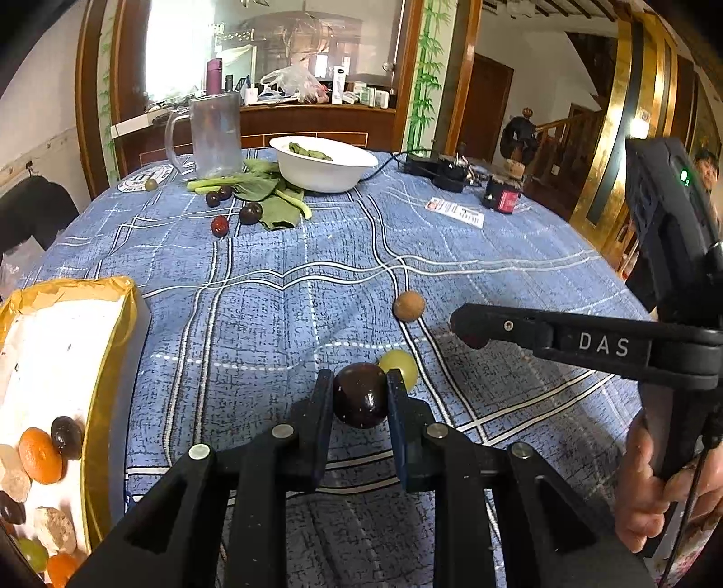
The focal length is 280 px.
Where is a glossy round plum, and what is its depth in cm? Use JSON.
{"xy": [360, 395], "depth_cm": 10.9}
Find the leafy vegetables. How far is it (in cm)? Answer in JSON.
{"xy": [270, 199], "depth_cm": 32.3}
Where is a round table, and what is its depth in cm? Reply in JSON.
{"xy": [497, 253], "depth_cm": 29.6}
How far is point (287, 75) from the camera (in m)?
0.78
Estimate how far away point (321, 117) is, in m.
0.85
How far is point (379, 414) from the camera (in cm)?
10.8
